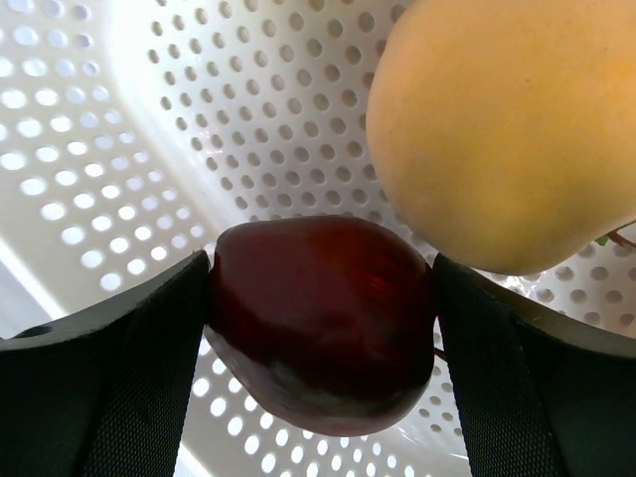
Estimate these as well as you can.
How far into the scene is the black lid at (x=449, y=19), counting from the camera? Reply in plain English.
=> There isn't a black lid in this view.
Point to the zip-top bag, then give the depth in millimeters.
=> I don't see the zip-top bag anywhere in the frame.
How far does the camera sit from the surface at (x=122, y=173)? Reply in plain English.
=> 185 millimetres, roughly.
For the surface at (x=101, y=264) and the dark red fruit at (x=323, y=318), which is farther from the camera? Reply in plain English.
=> The surface at (x=101, y=264) sits farther back.
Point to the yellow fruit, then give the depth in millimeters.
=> (x=507, y=129), 83 millimetres
